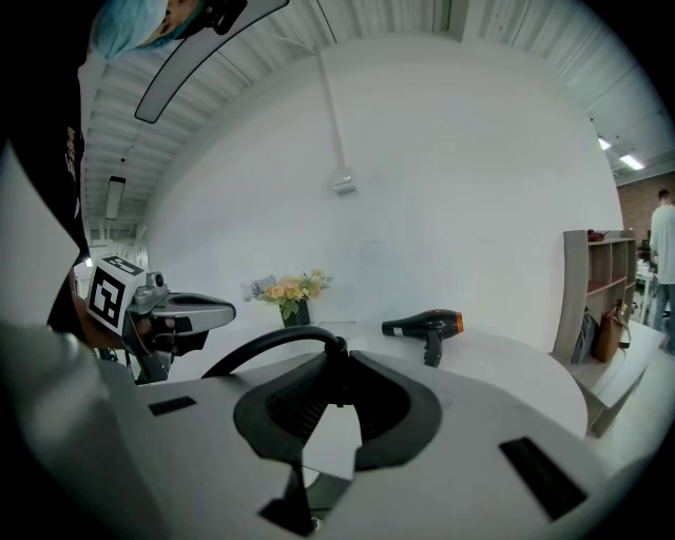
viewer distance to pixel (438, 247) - 22.0 in.
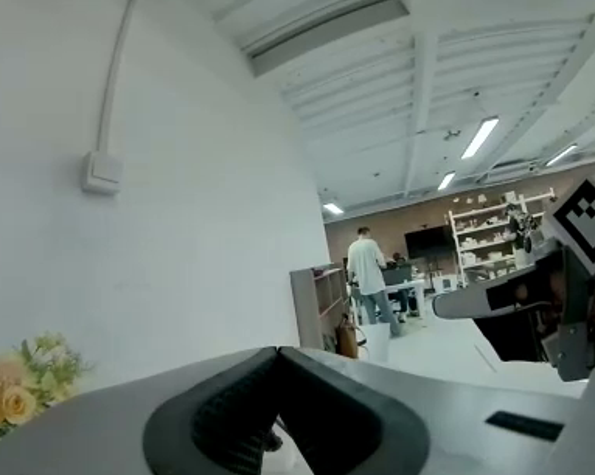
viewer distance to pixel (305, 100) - 90.5 in.
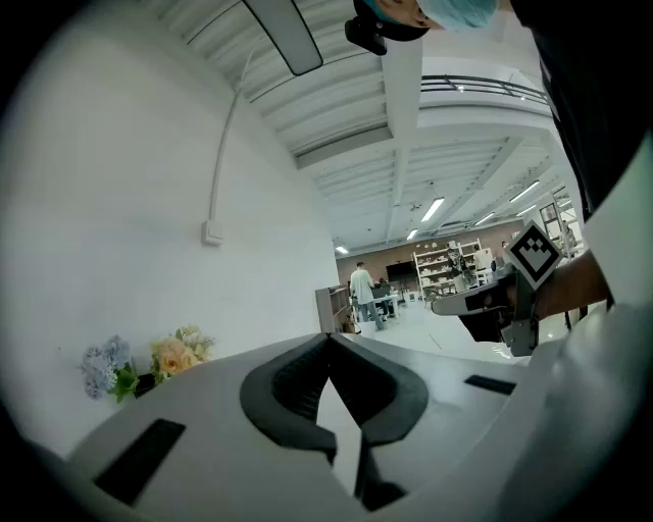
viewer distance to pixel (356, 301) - 148.2 in.
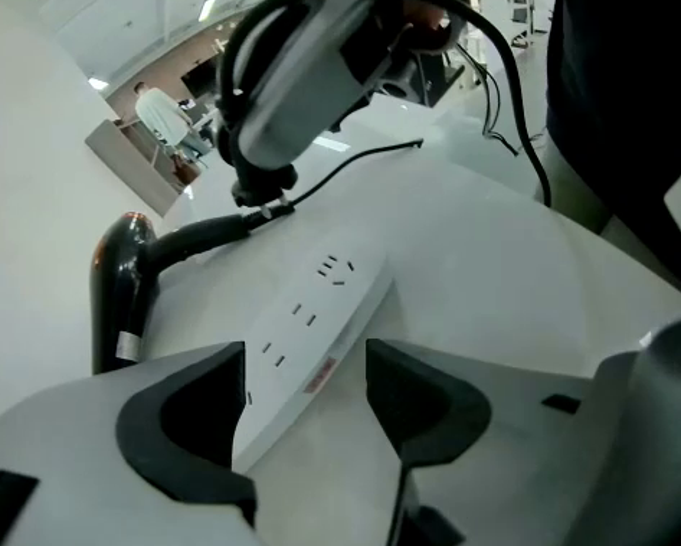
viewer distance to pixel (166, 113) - 70.5 in.
